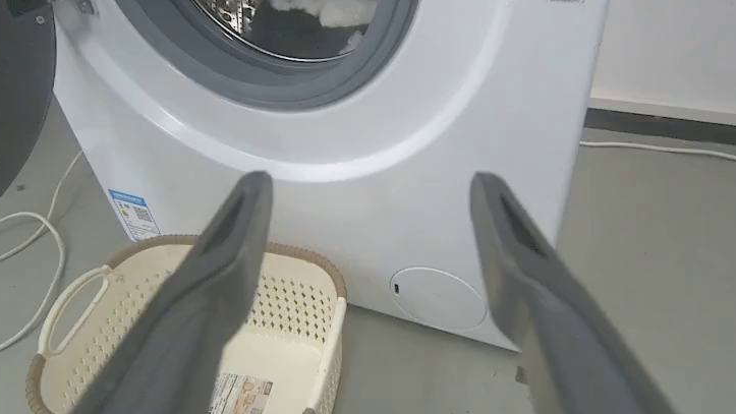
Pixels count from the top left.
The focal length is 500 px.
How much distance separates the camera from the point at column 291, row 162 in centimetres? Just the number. 55.5
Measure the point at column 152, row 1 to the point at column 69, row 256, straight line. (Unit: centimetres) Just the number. 52.1
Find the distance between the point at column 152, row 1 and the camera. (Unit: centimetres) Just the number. 50.8
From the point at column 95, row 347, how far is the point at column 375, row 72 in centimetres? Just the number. 44.8
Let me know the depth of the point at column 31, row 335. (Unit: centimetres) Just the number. 71.9
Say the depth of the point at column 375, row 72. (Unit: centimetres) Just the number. 44.6
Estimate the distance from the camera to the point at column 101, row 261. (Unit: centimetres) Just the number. 81.2
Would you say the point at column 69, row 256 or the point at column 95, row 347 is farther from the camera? point at column 69, row 256
